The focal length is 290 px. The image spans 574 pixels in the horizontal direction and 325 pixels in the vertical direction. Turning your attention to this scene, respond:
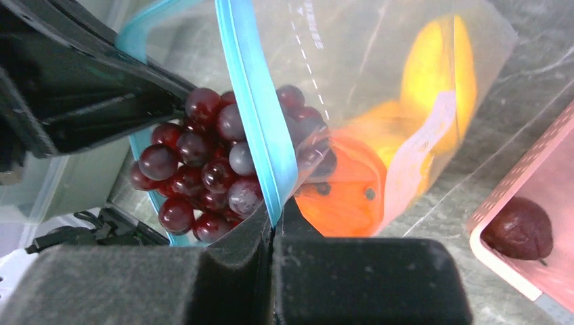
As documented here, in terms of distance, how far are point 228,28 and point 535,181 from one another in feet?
1.132

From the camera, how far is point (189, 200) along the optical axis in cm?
17.3

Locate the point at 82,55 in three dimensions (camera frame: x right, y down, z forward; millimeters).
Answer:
(-94, -47, 129)

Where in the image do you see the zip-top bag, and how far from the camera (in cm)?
[365, 61], 37.3 cm

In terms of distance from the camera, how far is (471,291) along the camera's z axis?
1.043ft

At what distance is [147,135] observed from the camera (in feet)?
0.629

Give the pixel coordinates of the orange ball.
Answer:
[342, 193]

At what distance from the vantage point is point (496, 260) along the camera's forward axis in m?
0.241

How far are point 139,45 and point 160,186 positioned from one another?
0.077 metres

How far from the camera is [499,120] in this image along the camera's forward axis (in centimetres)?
31.7

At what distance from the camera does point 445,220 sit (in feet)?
1.086

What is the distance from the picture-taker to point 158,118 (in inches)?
6.72

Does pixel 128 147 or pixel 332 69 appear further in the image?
pixel 128 147

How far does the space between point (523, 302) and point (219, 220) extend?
33.0 cm

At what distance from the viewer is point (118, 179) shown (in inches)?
20.19

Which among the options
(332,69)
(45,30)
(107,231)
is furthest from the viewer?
(107,231)

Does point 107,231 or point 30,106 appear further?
point 107,231

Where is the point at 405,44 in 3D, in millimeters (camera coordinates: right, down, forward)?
(136, -141, 353)

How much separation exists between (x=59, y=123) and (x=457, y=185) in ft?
1.167
